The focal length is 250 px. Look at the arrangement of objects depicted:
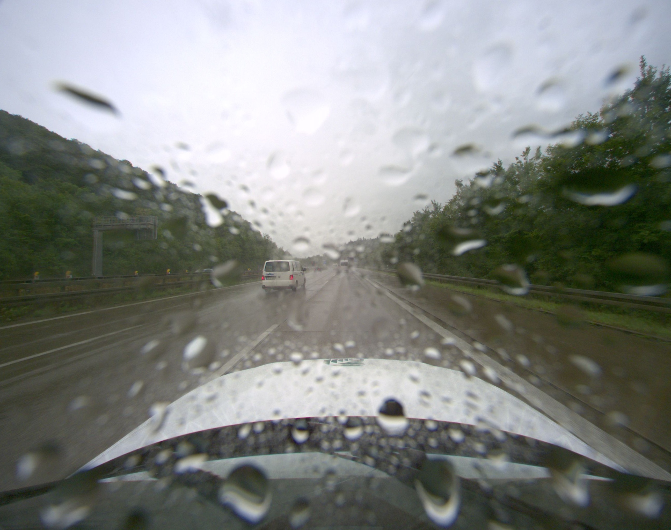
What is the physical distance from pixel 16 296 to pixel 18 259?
102 feet

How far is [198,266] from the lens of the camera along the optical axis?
58430mm

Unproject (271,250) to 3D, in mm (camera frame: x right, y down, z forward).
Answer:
(-3529, -679, 12967)

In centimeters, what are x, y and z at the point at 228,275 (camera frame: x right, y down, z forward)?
(-1067, 116, 2397)

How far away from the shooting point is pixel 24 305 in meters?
8.28

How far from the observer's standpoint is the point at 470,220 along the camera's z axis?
21.9 meters

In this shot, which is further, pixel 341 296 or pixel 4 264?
pixel 4 264

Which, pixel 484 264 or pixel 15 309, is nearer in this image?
pixel 15 309

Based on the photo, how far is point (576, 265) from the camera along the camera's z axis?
404 inches

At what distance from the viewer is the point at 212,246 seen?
226 ft

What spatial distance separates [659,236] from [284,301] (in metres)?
14.6

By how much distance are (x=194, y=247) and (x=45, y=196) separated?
29.2 meters

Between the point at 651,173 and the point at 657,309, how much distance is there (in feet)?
26.5

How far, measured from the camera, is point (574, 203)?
12168 millimetres

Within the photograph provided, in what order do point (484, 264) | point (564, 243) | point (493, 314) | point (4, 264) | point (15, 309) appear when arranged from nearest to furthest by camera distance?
point (493, 314), point (15, 309), point (564, 243), point (484, 264), point (4, 264)

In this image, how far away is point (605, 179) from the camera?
35.1 ft

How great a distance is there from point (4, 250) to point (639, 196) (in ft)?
157

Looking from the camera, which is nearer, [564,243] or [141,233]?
[564,243]

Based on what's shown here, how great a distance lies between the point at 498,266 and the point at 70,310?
22.3 metres

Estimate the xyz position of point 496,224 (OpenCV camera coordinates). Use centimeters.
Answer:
(1144, -282, 1842)

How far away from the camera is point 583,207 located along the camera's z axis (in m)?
11.2

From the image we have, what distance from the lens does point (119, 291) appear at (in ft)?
38.1

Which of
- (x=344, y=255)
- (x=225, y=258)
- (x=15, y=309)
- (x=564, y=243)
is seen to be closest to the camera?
(x=15, y=309)
